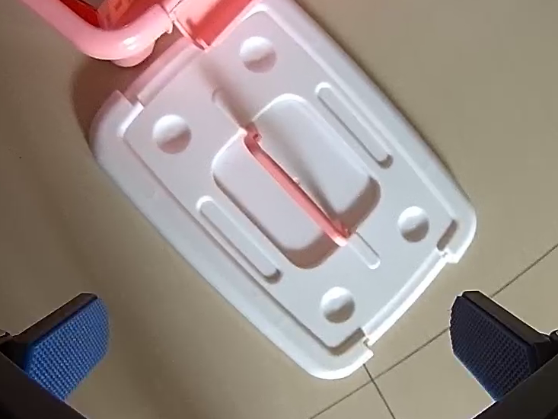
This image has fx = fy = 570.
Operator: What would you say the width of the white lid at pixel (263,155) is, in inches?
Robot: I'd say 7.6in.
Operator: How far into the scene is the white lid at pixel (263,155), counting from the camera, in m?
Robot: Maybe 0.383m.
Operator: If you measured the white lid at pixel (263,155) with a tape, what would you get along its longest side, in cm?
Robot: close to 27.1cm
